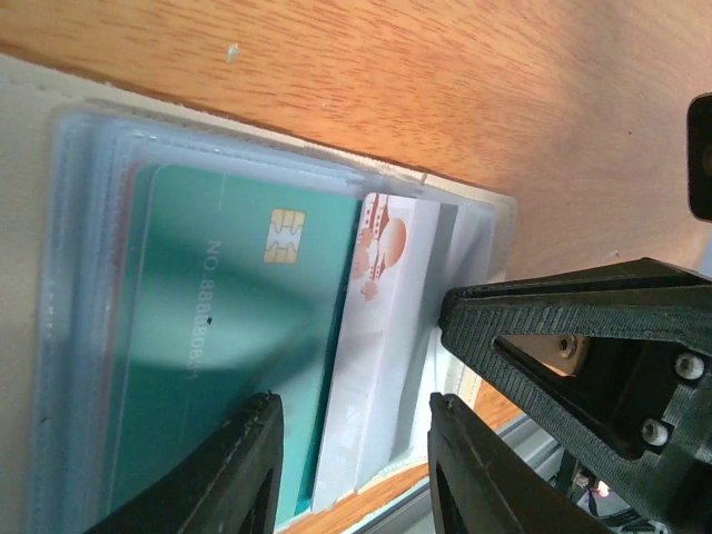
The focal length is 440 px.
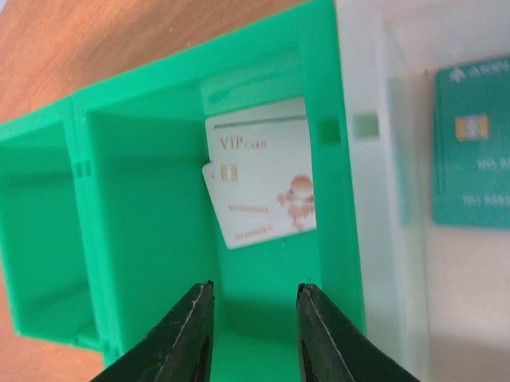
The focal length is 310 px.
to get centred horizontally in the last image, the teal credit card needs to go left.
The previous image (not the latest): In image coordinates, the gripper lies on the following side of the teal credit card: right.
